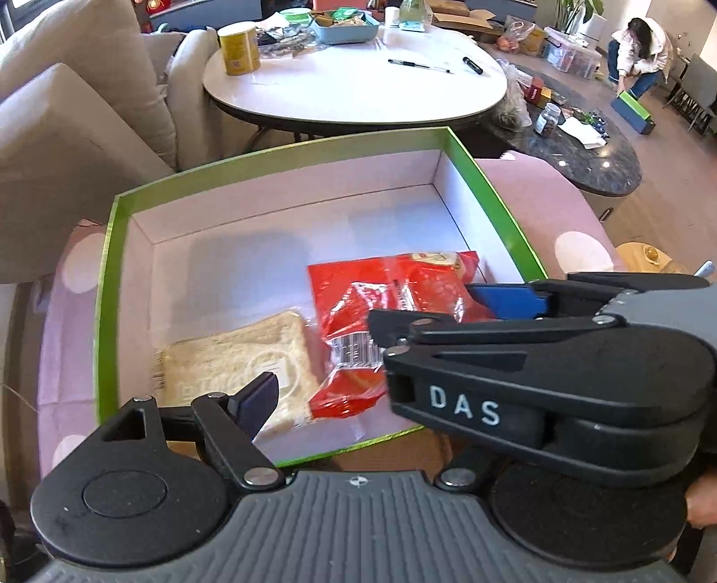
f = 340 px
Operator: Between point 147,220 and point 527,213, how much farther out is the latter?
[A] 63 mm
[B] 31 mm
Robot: [A]
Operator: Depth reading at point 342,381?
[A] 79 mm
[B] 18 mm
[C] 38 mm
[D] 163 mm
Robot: [D]
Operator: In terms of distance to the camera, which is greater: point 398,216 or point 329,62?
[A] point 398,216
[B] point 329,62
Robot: [B]
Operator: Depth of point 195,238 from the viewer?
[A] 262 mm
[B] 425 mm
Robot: [A]
